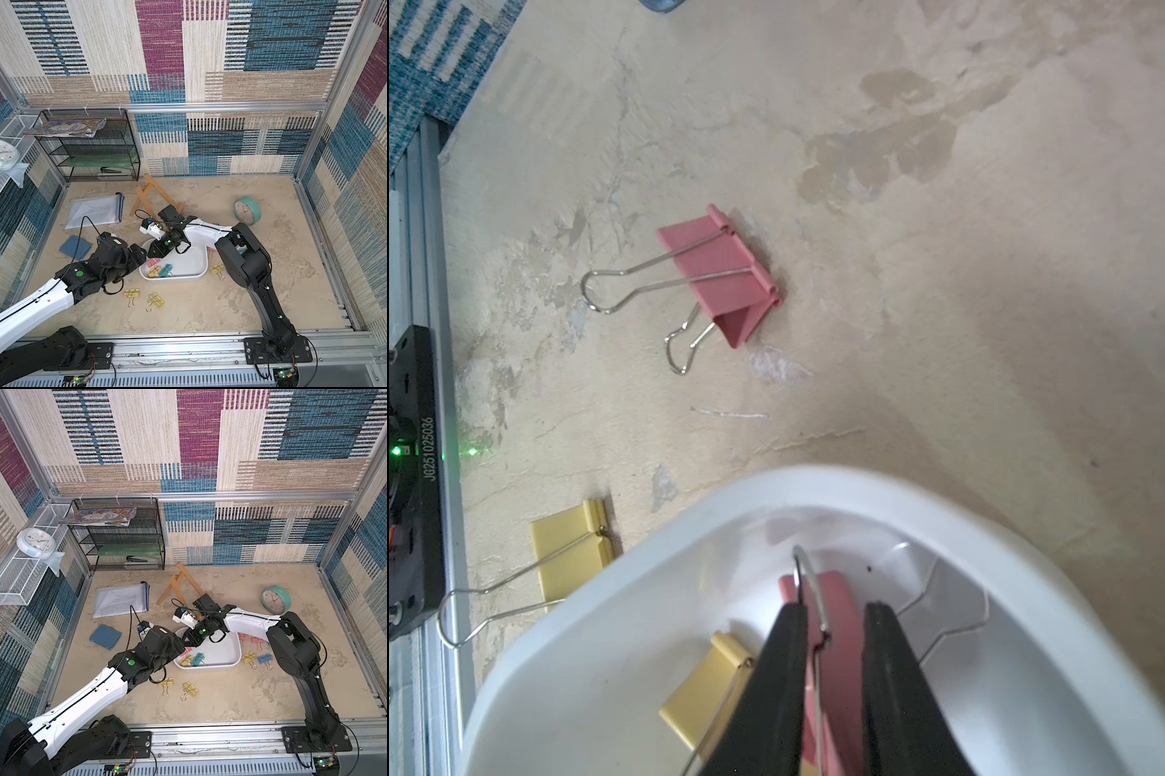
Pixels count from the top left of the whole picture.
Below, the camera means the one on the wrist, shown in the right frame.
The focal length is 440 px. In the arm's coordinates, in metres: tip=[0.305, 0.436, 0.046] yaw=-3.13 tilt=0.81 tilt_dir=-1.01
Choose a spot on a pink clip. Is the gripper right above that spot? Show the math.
Pink clip: pixel (725, 276)
Spot straight below the gripper: (894, 598)
Error right in the picture ≈ -0.057 m
Error up in the picture ≈ 0.099 m
Picture right, in the arm's axes = (cos(yaw), sin(yaw)) = (cos(-3.13), sin(-3.13)) = (-1.000, -0.012)
Picture up, in the arm's axes = (-sin(yaw), cos(yaw)) = (0.012, -1.000)
Move = error right × picture right + error up × picture up = -0.057 × (-1.000, -0.012) + 0.099 × (0.012, -1.000) = (0.058, -0.098) m
Target = tip + move = (0.305, 0.436) + (0.058, -0.098) = (0.363, 0.338) m
Length of the move = √(0.058² + (-0.098)²) = 0.114 m
Lined up (within 0.02 m)? 0.114 ≥ 0.02, so no
